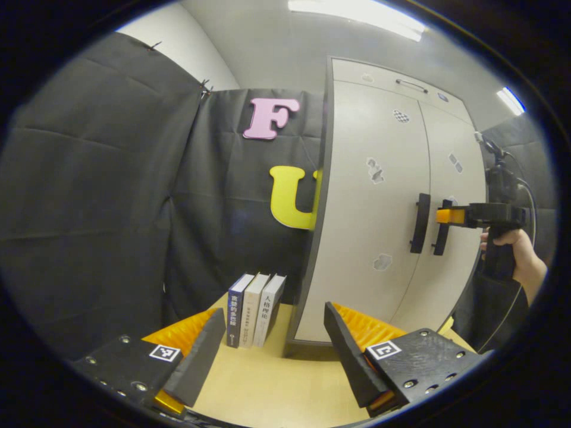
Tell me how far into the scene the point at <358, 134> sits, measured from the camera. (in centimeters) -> It's 39.5 centimeters away.
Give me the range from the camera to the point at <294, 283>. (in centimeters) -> Roughly 90.5 centimeters.
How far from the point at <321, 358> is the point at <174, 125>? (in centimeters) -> I'd say 138.8 centimeters.
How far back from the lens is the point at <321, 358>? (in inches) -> The point at <321, 358> sits about 18.6 inches away.
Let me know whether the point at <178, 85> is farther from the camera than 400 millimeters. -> Yep
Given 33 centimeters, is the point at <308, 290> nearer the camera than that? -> Nope
